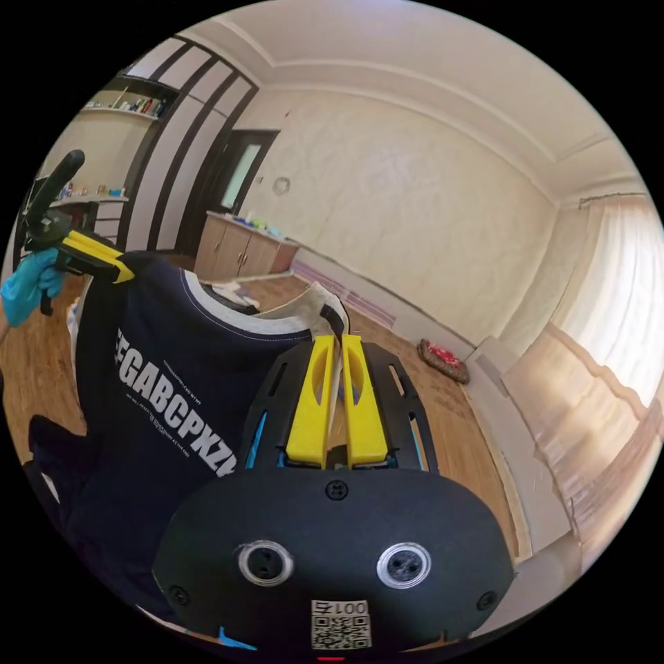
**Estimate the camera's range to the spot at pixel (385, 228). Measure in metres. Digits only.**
1.754

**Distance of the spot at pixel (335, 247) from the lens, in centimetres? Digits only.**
192.8

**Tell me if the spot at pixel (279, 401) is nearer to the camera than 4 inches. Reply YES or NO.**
YES

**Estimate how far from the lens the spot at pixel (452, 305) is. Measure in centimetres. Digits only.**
180.5

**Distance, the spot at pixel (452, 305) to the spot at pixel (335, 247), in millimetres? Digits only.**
1370

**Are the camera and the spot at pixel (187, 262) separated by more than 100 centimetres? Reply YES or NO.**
YES

